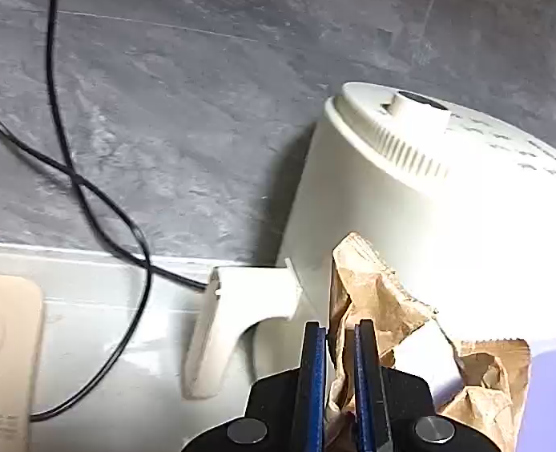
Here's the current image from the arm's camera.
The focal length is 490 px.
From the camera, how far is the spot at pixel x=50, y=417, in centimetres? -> 32.7 cm
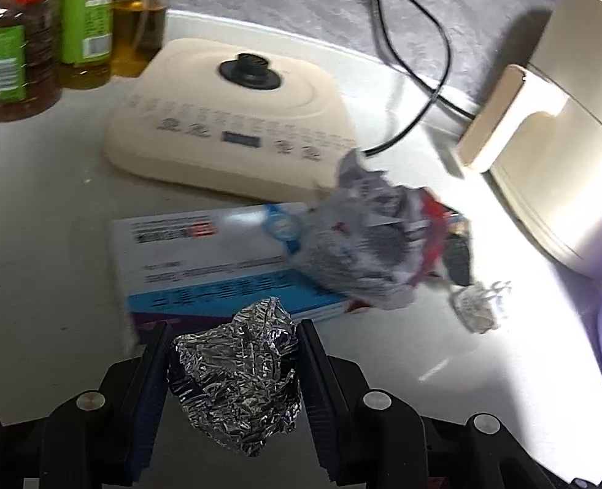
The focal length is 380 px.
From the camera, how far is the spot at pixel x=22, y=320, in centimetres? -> 13.0 cm
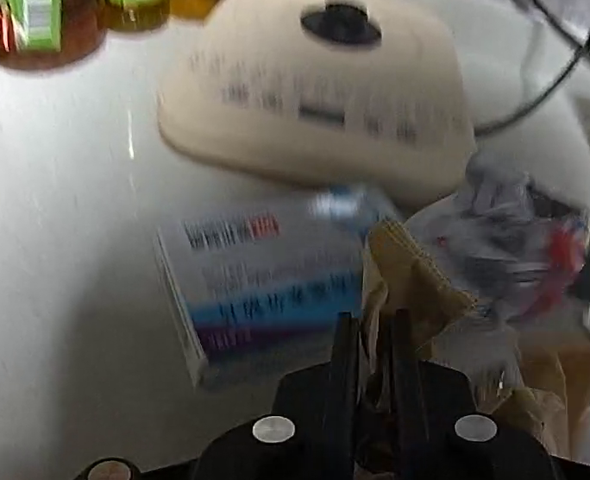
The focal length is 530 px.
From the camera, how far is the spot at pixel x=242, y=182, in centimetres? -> 26.3 cm
